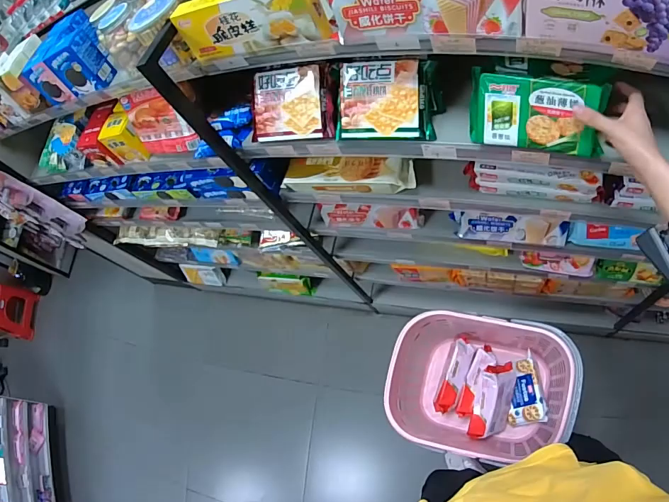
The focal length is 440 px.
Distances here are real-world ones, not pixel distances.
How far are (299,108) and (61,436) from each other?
7.869ft

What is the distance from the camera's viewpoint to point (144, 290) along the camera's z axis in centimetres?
204.5

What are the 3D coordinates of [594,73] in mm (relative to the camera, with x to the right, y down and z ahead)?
(346, -264, 498)

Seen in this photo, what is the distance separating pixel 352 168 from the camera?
824 mm

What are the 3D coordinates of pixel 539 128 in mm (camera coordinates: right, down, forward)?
(274, -175, 538)

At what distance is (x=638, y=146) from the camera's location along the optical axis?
1.354 feet

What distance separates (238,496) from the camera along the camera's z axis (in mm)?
1632

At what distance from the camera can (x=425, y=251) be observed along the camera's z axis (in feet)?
3.73

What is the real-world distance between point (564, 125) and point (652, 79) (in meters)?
0.28

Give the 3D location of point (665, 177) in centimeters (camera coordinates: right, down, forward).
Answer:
(37.4, -9.6, 39.3)

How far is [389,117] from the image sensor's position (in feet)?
2.07

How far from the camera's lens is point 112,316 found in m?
2.10

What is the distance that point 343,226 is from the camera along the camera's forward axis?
105.2 cm

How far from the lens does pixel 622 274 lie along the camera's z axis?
92.2 centimetres
